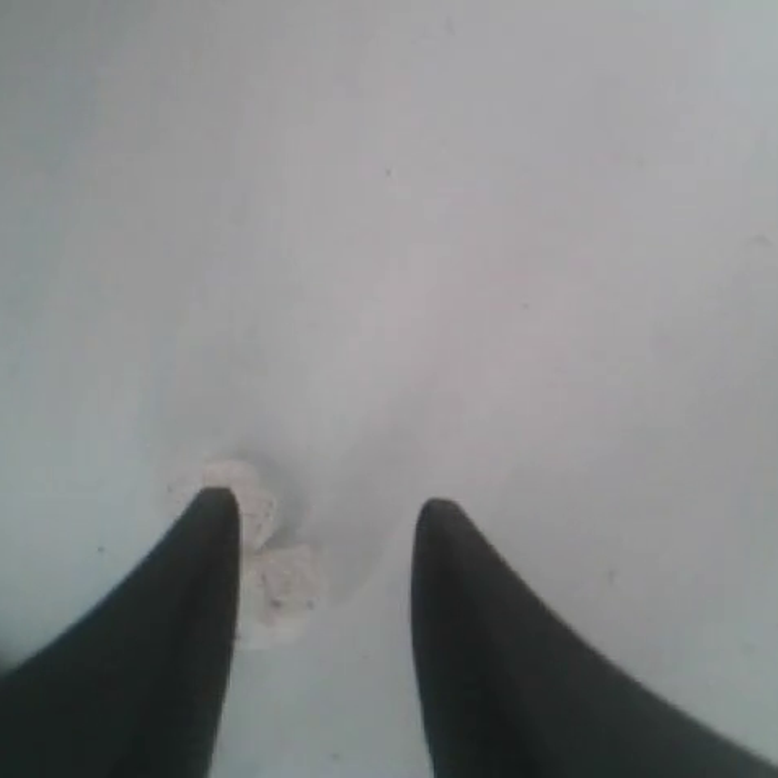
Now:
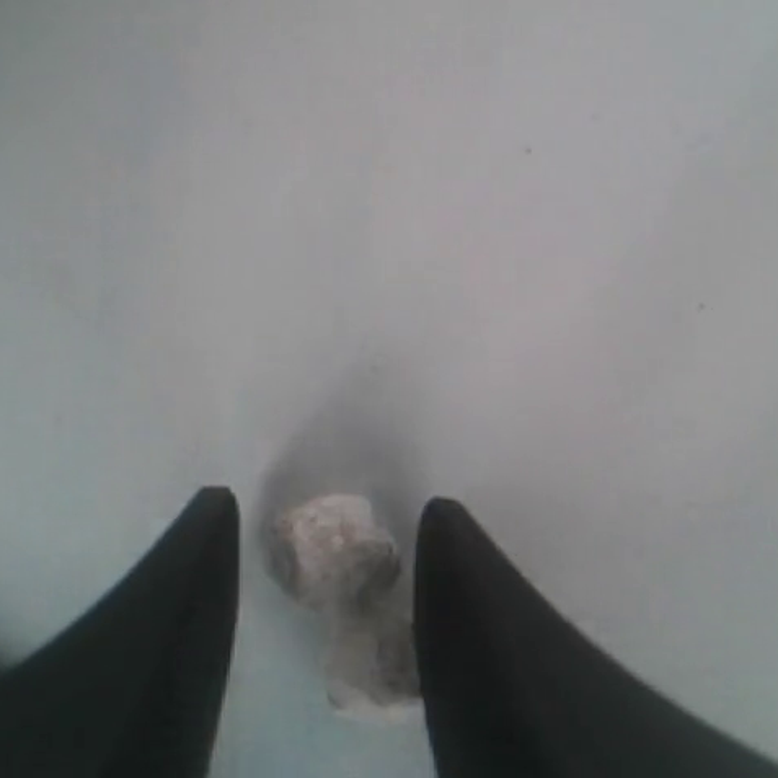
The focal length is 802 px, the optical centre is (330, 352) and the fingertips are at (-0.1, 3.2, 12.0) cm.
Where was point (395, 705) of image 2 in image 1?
[281, 625]
